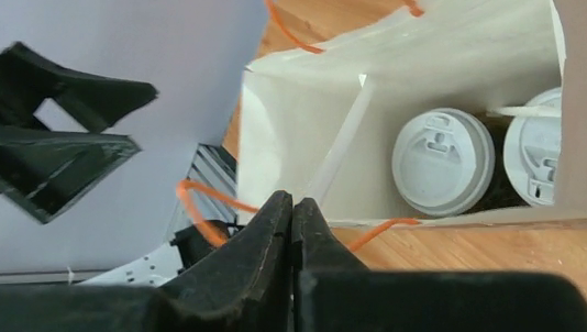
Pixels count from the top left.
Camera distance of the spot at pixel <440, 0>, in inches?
Approximately 8.7in.
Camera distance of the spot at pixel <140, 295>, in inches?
Approximately 1.4in.
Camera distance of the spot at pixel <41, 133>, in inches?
Approximately 12.7in.
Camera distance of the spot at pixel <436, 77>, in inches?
Approximately 13.6in.
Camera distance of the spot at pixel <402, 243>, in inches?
Approximately 21.4in.
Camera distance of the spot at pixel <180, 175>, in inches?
Approximately 37.1in.
